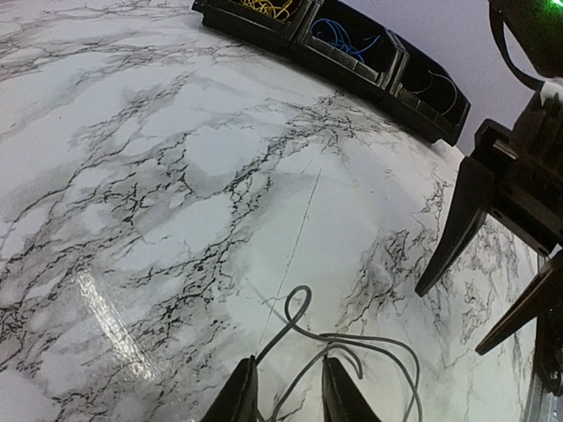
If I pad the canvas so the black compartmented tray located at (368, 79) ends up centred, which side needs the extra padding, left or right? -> right
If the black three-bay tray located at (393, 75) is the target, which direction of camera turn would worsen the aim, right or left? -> left
